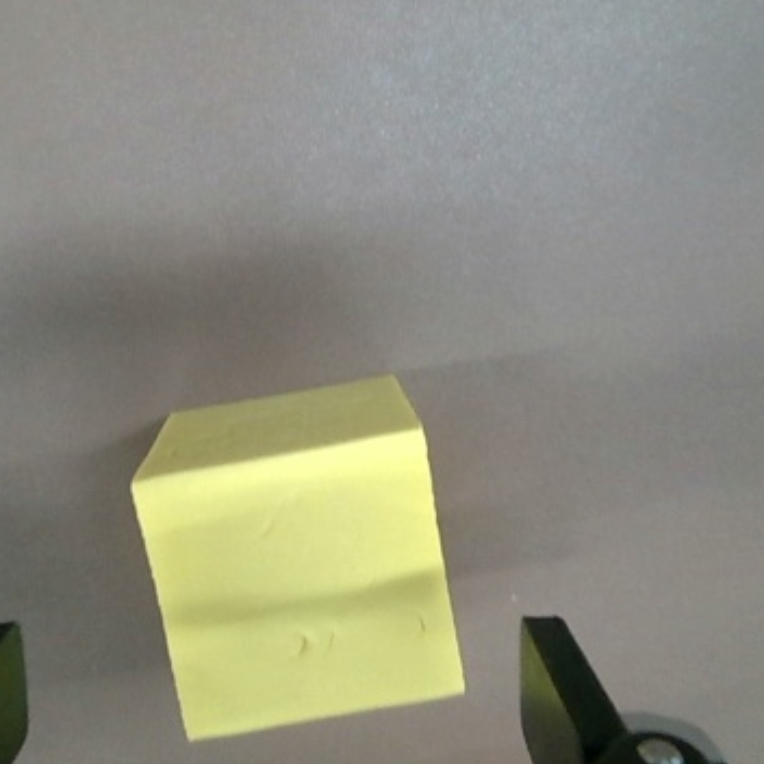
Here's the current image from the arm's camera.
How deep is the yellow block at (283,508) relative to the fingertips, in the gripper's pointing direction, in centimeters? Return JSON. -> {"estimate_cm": 1.4}
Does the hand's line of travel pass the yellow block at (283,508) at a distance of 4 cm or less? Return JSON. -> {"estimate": true}
